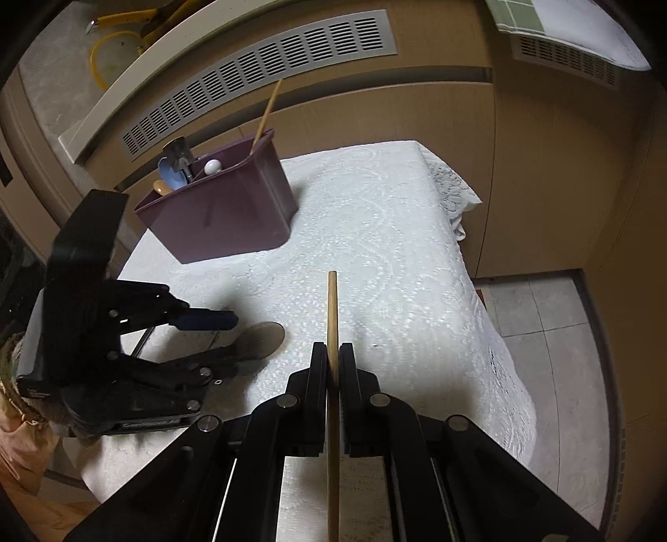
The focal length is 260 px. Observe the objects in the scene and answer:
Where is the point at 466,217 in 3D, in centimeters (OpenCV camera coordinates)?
(28.2, -13.7, 47.4)

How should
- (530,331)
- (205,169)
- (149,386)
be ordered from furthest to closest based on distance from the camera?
1. (530,331)
2. (205,169)
3. (149,386)

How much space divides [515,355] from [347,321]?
632mm

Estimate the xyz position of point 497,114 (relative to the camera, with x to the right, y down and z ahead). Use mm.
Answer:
(270, -274, 284)

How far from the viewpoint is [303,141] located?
0.39m

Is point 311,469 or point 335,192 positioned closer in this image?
point 311,469

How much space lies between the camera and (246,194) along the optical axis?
0.702 ft

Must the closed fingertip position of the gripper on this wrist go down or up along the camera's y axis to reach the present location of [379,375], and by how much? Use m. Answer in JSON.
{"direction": "down", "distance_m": 0.025}

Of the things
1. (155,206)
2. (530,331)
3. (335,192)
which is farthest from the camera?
(530,331)

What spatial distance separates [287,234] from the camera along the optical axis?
0.27 metres

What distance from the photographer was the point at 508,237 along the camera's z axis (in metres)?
0.49

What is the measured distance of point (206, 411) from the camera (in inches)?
6.86

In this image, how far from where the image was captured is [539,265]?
54.6 cm

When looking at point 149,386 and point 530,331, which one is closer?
point 149,386

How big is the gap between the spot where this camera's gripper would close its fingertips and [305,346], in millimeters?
64

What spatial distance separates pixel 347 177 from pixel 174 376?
299 millimetres

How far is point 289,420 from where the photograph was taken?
0.239 feet

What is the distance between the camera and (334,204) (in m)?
0.29

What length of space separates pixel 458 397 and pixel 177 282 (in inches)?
12.94

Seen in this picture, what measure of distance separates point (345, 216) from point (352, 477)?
9.46 inches

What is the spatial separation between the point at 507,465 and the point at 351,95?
1.426 feet

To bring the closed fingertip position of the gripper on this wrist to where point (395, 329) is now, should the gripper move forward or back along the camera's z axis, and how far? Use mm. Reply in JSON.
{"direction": "forward", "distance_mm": 48}

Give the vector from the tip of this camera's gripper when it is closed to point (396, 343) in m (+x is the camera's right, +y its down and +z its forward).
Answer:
(0.044, 0.006, 0.041)

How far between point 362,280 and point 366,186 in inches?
5.59

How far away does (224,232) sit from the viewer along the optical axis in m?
0.25

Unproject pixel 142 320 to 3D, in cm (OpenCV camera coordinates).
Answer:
(-13.9, 2.8, 15.0)
